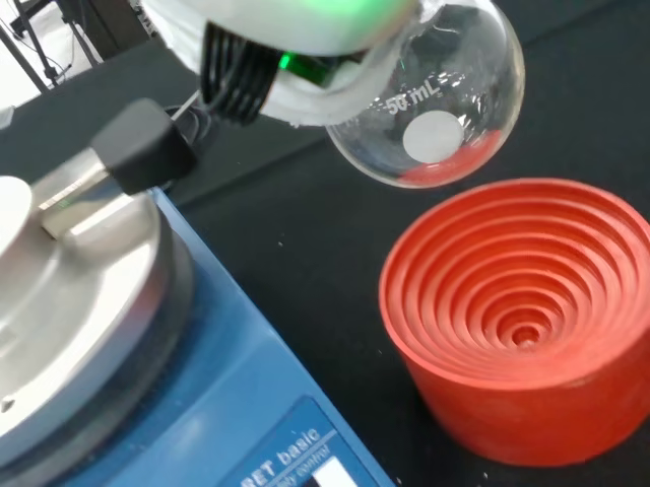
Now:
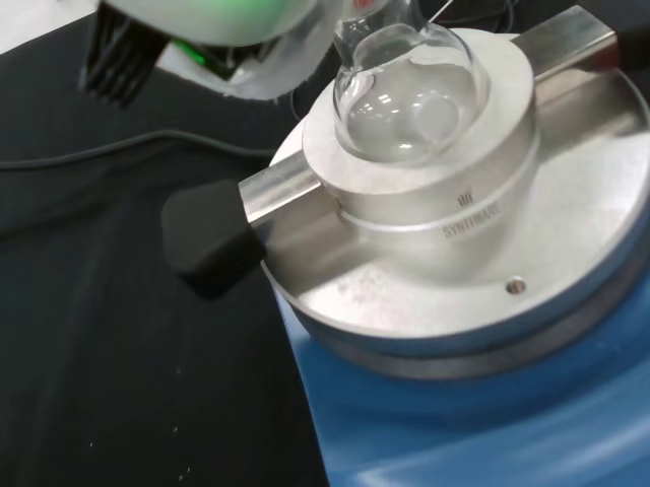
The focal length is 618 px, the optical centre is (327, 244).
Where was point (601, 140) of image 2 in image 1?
[115, 257]
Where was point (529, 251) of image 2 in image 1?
[30, 369]
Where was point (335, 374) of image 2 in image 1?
out of view
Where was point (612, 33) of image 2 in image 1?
[104, 168]
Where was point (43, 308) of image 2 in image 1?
out of view
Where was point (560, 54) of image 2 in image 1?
[65, 189]
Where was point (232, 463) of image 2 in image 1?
out of view
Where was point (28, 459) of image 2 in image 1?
out of view
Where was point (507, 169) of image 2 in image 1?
[8, 297]
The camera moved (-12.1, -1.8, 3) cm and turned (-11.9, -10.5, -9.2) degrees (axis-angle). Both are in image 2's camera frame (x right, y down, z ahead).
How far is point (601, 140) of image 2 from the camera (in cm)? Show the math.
In image 1: (115, 257)
Lens distortion: small
Without the rotation = (115, 257) rotated by (11.9, 10.5, 9.2) degrees = (243, 105)
Parallax in x = 243 - 601 = -358 px
Pixels from centre = 243 - 327 = -84 px
Depth = (focal length × move right - pixels from centre × move ahead) / parallax = (618 × (-12.1) - (-84) × 3) / (-358) = (-7477.8 - (-252)) / (-358) = -7225.8 / (-358) = 20.2 cm
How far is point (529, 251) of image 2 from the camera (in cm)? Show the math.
In image 1: (30, 369)
Lens distortion: small
Without the rotation = (30, 369) rotated by (11.9, 10.5, 9.2) degrees = (157, 199)
Parallax in x = 157 - 529 = -372 px
Pixels from centre = 157 - 327 = -170 px
Depth = (focal length × move right - pixels from centre × move ahead) / parallax = (618 × (-12.1) - (-170) × 3) / (-372) = (-7477.8 - (-510)) / (-372) = -6967.8 / (-372) = 18.7 cm
